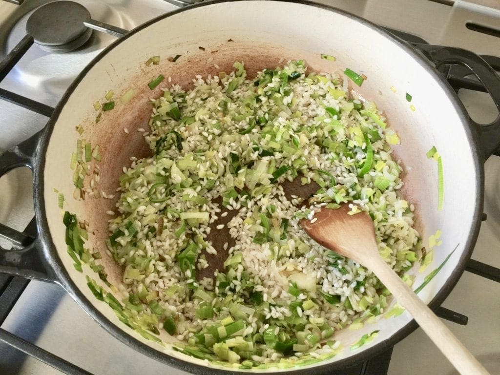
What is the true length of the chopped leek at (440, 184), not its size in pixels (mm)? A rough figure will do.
roughly 36mm
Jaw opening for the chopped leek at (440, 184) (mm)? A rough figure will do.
roughly 4mm
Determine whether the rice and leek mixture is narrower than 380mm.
yes
